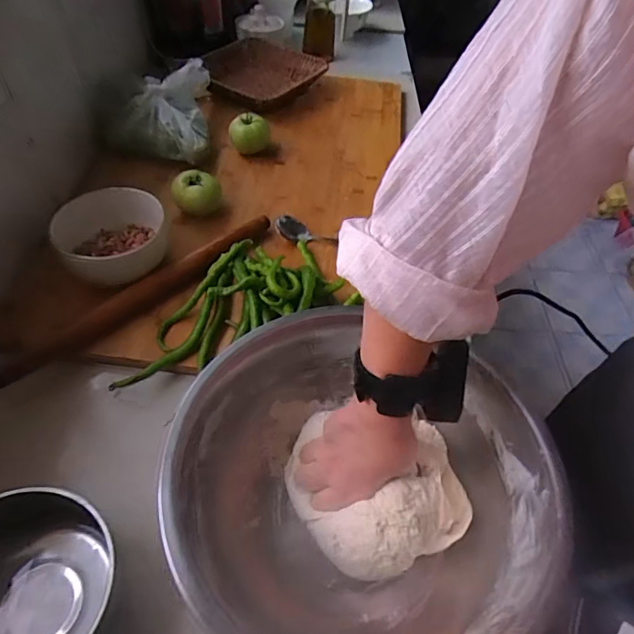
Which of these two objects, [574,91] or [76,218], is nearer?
[574,91]

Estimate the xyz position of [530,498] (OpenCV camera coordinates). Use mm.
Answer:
(178, 152, 400)

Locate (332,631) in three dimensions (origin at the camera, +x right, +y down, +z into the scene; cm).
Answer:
(1.2, 26.1, 39.6)

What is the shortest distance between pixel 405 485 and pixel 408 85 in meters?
0.937

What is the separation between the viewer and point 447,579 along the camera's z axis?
443 millimetres

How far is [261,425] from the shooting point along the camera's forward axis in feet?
1.632

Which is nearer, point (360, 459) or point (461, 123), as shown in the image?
point (461, 123)

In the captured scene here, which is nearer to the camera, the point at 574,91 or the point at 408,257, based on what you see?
the point at 574,91

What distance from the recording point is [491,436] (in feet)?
1.539

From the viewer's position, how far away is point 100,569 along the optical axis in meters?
0.426

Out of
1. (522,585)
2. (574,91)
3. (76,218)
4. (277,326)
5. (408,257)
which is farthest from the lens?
(76,218)

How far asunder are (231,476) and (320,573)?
121 millimetres

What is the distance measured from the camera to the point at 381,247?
296 mm

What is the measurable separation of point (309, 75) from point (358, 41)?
285 mm

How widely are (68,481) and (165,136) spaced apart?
1.734 feet

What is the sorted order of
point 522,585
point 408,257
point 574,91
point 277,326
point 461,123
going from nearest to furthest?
point 574,91
point 461,123
point 408,257
point 522,585
point 277,326

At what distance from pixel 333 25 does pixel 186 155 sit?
616 mm

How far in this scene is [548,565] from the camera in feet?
1.133

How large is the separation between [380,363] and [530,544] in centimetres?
19.7

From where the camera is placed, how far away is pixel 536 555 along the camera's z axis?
14.40 inches

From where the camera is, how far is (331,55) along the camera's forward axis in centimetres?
113.9

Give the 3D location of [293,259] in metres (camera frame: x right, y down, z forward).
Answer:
(-0.034, -0.083, 0.696)

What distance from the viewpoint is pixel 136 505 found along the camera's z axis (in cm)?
58.7
